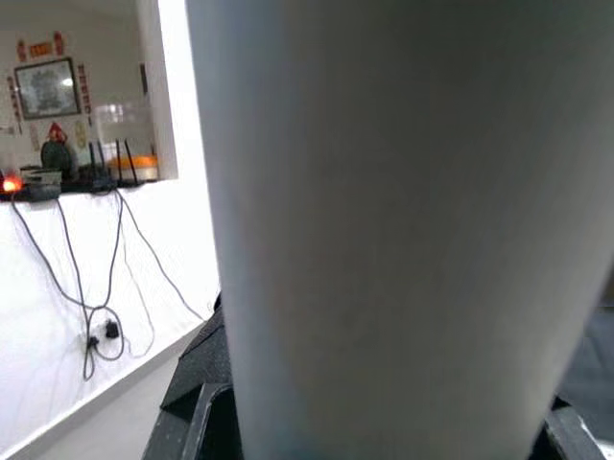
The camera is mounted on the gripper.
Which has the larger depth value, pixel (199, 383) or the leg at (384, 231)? pixel (199, 383)
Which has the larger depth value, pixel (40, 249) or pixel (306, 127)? pixel (40, 249)
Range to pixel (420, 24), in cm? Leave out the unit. 3.6
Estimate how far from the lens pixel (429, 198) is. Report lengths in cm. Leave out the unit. 4.1
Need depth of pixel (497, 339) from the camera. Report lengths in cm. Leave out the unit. 4.8
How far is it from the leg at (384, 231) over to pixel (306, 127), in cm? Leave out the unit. 1.4
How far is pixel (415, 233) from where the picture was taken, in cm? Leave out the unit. 4.2
